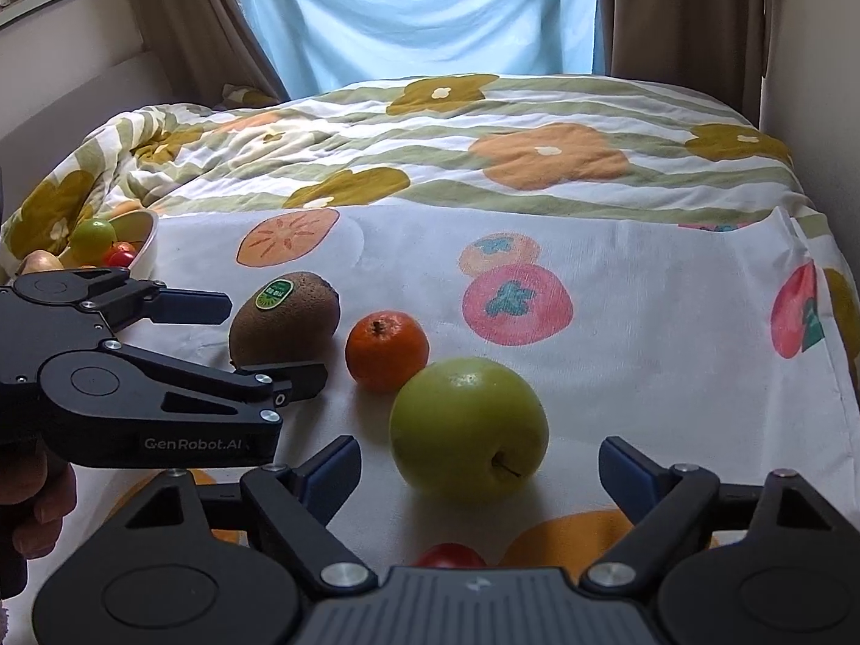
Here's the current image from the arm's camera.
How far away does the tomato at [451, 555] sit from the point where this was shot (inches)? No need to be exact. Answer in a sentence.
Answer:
Looking through the camera, the tomato at [451, 555] is about 5 inches away.
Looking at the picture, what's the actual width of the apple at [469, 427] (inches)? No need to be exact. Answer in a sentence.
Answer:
The true width of the apple at [469, 427] is 2 inches.
